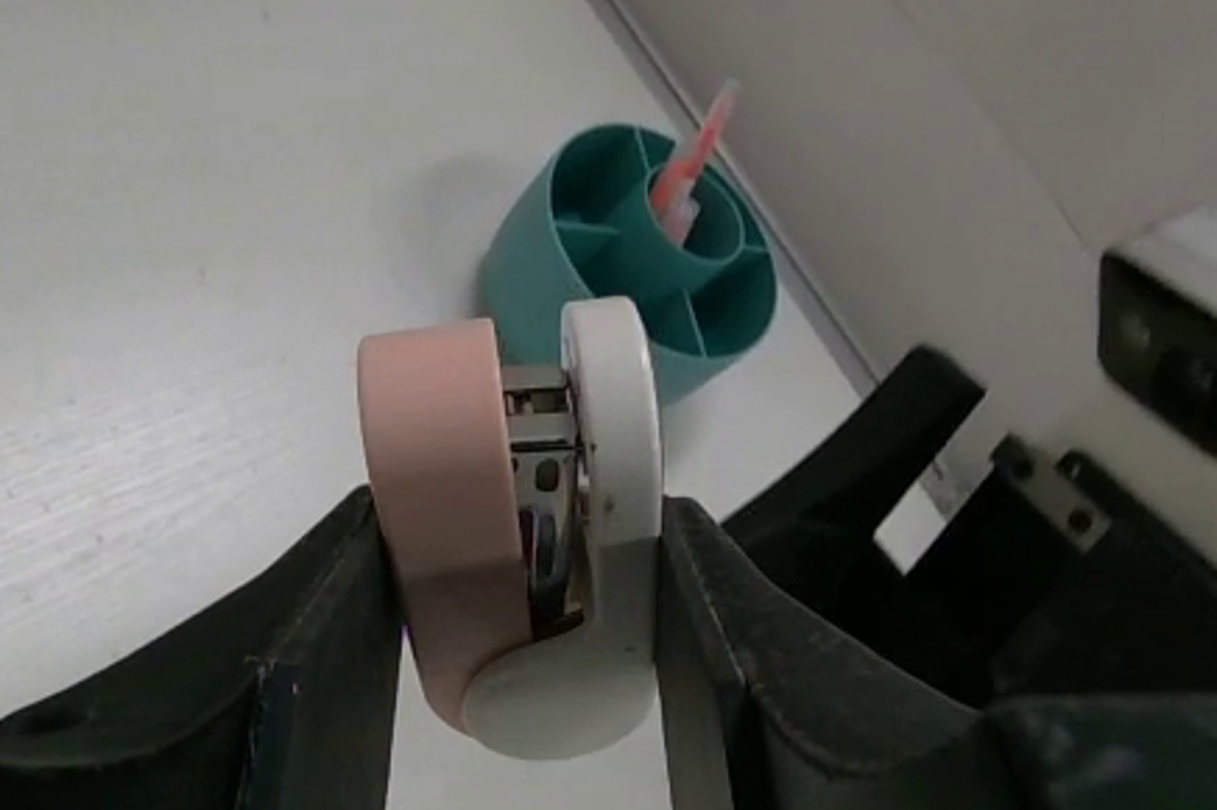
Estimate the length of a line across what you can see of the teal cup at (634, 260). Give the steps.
True span ≈ 15.5 cm
Edge pixels: (504, 226), (774, 298)
Apparent span = √((774 − 504)² + (298 − 226)²) = 279 px
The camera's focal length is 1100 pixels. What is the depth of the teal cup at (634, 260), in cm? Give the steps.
Distance = focal length × true span ÷ apparent span = 1100 × 15.5 ÷ 279 = 61.1 cm
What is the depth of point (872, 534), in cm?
28.2
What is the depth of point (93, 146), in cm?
53.6
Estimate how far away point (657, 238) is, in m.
0.56
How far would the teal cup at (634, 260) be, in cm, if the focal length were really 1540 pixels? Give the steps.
Distance = focal length × true span ÷ apparent span = 1540 × 15.5 ÷ 279 = 85.6 cm
